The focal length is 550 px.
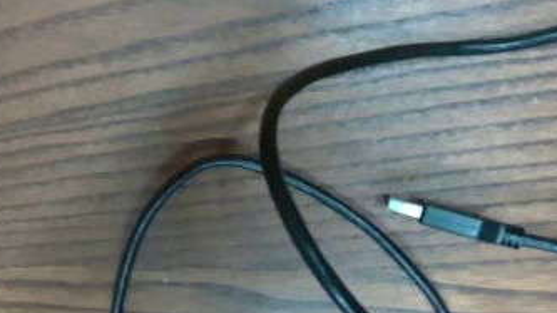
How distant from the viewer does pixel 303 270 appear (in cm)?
20.7

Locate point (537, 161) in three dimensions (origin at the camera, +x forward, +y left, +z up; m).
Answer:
(0.200, -0.095, -0.002)

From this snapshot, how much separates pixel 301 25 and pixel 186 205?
0.252ft

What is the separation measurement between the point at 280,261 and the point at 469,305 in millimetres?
76

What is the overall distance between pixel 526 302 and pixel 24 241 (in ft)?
0.64

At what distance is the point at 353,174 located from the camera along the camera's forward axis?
0.20m

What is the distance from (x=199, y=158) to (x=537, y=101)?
0.12 metres

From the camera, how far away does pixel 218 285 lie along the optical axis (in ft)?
0.68

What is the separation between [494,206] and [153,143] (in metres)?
0.13

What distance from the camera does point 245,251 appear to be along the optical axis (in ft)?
0.68

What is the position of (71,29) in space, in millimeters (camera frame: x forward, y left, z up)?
(194, 73, 44)

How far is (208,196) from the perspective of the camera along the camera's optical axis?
0.665 ft

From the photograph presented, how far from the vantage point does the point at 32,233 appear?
205 mm

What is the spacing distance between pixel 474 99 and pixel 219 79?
0.298ft

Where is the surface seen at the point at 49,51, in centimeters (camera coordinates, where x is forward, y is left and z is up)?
(19.6, 8.2, 3.7)

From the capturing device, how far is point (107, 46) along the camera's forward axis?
19.5 cm

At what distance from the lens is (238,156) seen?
0.20 metres

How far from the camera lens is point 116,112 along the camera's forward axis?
0.20 meters
